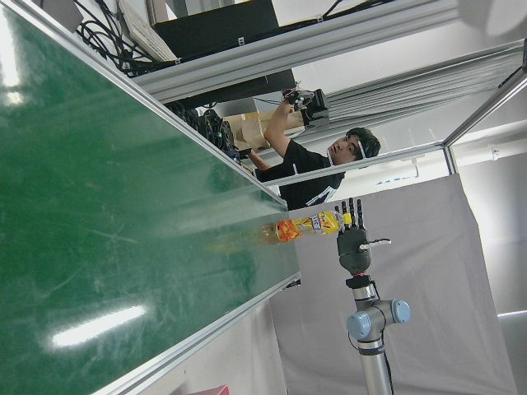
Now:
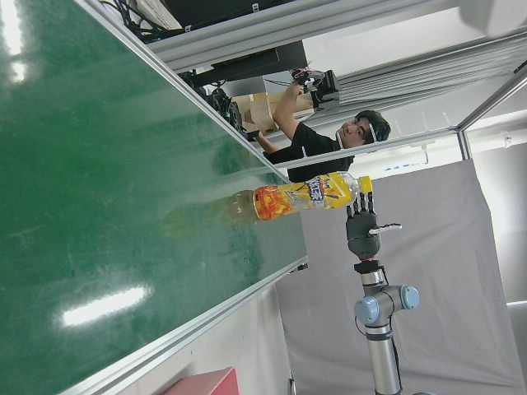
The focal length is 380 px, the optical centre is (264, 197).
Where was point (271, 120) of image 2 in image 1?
[262, 138]
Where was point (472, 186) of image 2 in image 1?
[459, 200]
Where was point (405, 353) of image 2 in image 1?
[399, 367]
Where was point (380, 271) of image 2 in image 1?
[371, 285]
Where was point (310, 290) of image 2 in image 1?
[304, 305]
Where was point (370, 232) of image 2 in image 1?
[360, 247]
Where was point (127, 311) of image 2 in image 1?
[121, 334]
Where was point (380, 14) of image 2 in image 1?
[359, 45]
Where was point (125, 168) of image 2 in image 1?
[119, 200]
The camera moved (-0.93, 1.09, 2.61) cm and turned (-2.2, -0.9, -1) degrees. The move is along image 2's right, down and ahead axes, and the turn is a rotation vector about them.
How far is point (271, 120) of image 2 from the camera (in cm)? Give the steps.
Same point in image 1: (262, 138)
Lens distortion: small
Corrected for the turn = (262, 138) rotated by (2.2, 0.9, 1) degrees = (269, 123)
Parallax in y = 123 - 120 = 3 px, too small to triangulate
Estimated depth: about 195.6 cm
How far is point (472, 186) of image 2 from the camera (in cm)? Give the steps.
Same point in image 1: (459, 200)
Lens distortion: small
Corrected for the turn = (459, 200) rotated by (2.2, 0.9, 1) degrees = (467, 189)
Parallax in x = 467 - 472 = -5 px, too small to triangulate
Estimated depth: about 154.2 cm
